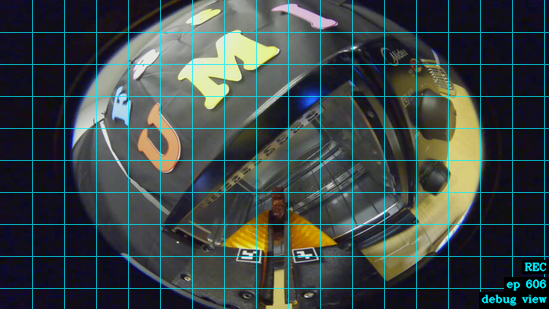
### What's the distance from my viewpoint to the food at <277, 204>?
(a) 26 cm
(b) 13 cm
b

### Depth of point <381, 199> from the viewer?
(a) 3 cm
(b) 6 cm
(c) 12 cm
c

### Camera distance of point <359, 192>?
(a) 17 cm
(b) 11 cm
a

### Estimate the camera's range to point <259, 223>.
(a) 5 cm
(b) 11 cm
b

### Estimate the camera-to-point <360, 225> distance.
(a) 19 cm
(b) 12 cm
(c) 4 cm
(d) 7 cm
b

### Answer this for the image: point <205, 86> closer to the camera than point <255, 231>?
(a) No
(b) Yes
a

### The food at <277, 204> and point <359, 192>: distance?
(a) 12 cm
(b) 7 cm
a

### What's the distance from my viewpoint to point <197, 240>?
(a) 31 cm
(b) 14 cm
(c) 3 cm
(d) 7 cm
b

